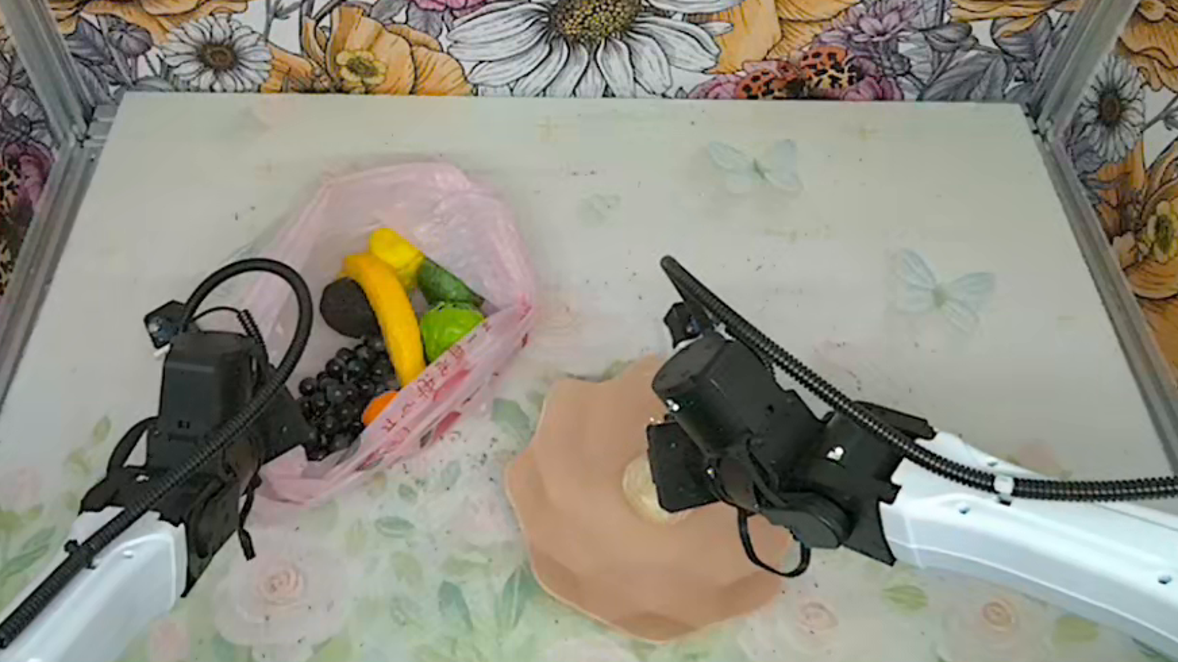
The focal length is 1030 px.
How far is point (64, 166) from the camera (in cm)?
124.9
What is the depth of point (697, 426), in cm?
65.3
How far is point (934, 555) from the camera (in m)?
0.559
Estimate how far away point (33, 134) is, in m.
1.197
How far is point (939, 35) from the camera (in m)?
1.206
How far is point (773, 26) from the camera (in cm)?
118.0
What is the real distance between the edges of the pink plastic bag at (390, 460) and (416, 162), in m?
0.294
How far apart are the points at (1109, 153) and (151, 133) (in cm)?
111.7
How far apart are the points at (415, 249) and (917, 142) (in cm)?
61.6
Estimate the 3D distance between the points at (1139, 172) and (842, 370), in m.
0.420
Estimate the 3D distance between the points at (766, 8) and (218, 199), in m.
0.656
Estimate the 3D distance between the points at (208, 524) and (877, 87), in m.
0.967
